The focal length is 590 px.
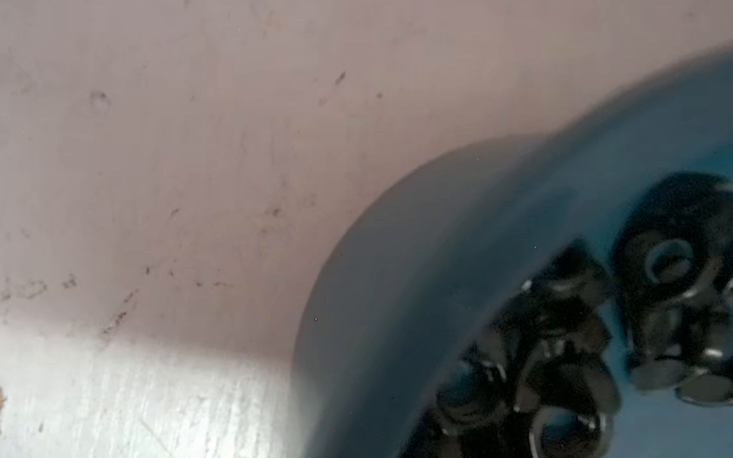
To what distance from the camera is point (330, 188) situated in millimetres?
129

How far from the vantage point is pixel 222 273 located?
0.418 ft

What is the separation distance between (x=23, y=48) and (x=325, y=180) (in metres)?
0.066

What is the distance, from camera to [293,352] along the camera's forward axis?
0.437ft

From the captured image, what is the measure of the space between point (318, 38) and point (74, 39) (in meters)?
0.049

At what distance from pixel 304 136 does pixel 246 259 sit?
0.028m

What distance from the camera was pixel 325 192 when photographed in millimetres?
129

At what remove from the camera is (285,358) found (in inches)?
5.26

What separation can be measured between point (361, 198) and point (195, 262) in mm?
39

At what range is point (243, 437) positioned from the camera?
13.5cm

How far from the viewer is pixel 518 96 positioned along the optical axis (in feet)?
0.436

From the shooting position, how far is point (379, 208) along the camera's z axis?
0.129 m

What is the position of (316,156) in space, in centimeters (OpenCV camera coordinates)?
(-1.2, -1.4, 12.7)

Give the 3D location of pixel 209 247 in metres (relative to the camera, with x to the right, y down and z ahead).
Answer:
(-0.035, 0.004, 0.126)

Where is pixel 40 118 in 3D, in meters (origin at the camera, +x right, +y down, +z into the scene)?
(-0.067, -0.021, 0.115)

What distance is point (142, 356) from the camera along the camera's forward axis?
127 millimetres

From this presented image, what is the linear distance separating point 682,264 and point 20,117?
0.456ft

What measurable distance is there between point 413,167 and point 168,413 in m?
0.077
